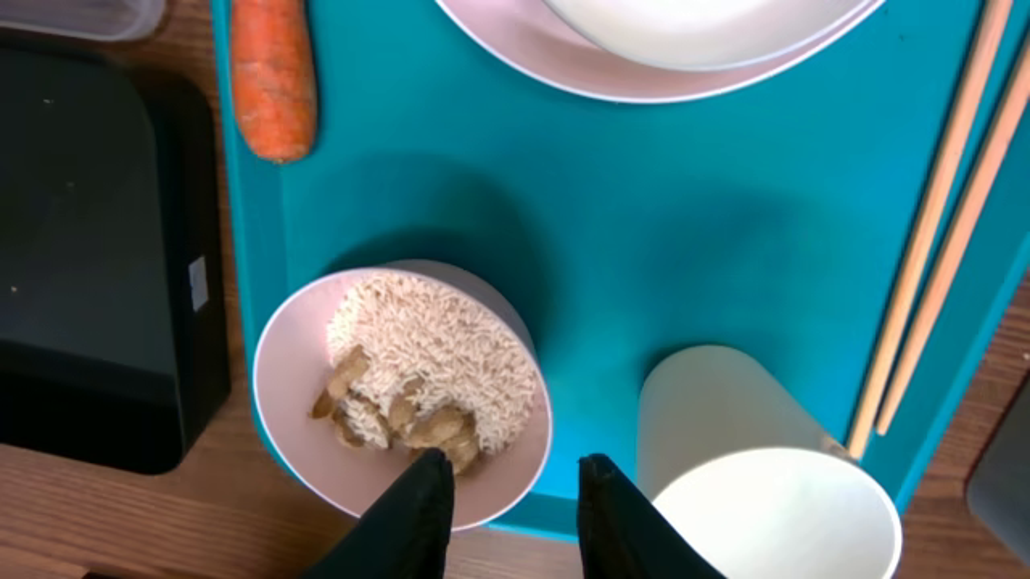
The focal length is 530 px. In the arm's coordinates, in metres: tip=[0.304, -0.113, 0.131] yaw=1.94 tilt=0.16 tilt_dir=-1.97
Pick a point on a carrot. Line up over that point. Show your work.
Carrot: pixel (274, 69)
Going straight down, the gripper lands at: (551, 264)
Gap right in the image ~ -0.097 m
Gap up in the image ~ 0.075 m
Image right, in the arm's axes = (cos(yaw), sin(yaw)) = (cos(1.94), sin(1.94)) = (-0.361, 0.933)
Image up, in the arm's axes = (-sin(yaw), cos(yaw)) = (-0.933, -0.361)
Move = gap right * image right + gap up * image up = -0.097 * (-0.361, 0.933) + 0.075 * (-0.933, -0.361) = (-0.035, -0.118) m
Goal = tip + move = (0.304, -0.113) + (-0.035, -0.118) = (0.269, -0.231) m
Length of the move = sqrt((-0.035)**2 + (-0.118)**2) = 0.123 m
Lined up already (within 0.02 m)? 0.123 >= 0.02, so no
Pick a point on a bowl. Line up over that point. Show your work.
Bowl: pixel (348, 475)
Going straight down, the gripper lands at: (551, 264)
Gap right in the image ~ -0.085 m
Gap up in the image ~ -0.092 m
Image right, in the arm's axes = (cos(yaw), sin(yaw)) = (cos(1.94), sin(1.94)) = (-0.361, 0.933)
Image up, in the arm's axes = (-sin(yaw), cos(yaw)) = (-0.933, -0.361)
Move = gap right * image right + gap up * image up = -0.085 * (-0.361, 0.933) + (-0.092) * (-0.933, -0.361) = (0.117, -0.046) m
Goal = tip + move = (0.304, -0.113) + (0.117, -0.046) = (0.421, -0.159) m
Length of the move = sqrt(0.117**2 + (-0.046)**2) = 0.126 m
Lined up already (within 0.02 m)? 0.126 >= 0.02, so no
